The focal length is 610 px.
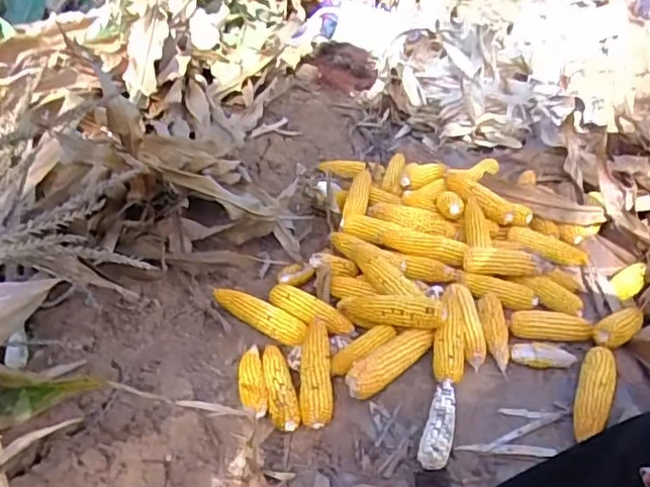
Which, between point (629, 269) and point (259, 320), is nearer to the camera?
point (259, 320)

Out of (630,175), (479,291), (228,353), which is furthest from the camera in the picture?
(630,175)

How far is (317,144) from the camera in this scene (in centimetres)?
186.8

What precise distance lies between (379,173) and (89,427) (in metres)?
0.981

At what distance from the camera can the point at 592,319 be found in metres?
1.102

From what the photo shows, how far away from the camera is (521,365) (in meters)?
1.059

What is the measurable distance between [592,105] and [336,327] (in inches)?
61.34

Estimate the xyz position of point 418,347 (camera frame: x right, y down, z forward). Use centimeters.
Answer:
(16.1, 17.9, 104.7)

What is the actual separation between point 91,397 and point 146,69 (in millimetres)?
1027

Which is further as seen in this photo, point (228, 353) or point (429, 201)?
point (429, 201)

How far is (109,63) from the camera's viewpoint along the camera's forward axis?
5.464 ft

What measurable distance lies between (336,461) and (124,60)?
48.70 inches

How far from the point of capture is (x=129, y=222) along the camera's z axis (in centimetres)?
116.7

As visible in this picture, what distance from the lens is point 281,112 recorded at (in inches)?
74.23

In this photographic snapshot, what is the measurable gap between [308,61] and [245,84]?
41.1 cm

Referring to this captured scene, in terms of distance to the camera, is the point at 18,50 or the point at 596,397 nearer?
the point at 596,397

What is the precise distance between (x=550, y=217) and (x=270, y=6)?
171.9 centimetres

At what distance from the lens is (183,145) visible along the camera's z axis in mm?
1132

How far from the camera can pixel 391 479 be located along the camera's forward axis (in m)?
0.880

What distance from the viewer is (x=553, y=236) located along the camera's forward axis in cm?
137.1

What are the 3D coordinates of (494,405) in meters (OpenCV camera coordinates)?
(0.282, 0.269, 1.002)

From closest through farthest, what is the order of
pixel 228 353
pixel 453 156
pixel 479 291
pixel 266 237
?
pixel 228 353 → pixel 479 291 → pixel 266 237 → pixel 453 156

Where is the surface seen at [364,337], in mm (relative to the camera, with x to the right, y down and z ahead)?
(71, 169, 1083)
